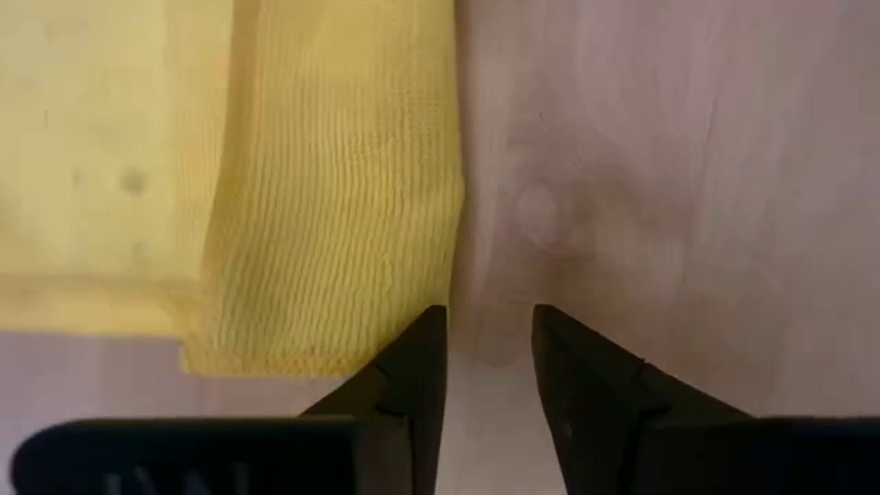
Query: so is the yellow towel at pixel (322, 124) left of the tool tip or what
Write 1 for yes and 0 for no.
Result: 1
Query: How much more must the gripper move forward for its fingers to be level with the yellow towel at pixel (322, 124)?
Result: Approx. 0.9in.
